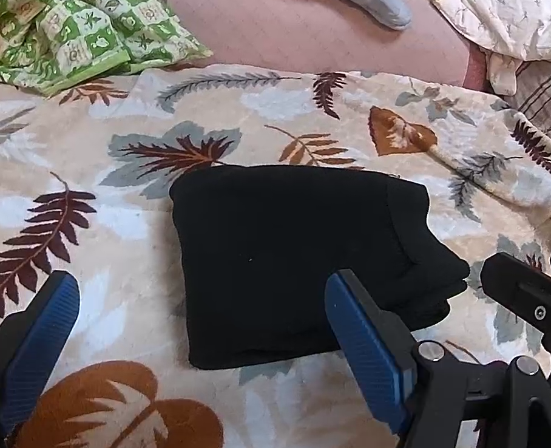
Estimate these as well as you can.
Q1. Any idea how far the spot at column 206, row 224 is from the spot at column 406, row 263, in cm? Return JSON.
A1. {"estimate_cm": 14.7}

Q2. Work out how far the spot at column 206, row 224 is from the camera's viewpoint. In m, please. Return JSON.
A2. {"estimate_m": 0.250}

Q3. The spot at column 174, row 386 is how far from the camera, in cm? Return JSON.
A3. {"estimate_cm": 20.9}

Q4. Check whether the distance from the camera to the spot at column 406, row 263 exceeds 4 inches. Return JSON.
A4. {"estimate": true}

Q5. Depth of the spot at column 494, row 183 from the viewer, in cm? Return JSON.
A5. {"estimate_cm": 43.5}

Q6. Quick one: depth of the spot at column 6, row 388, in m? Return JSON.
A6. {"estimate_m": 0.059}

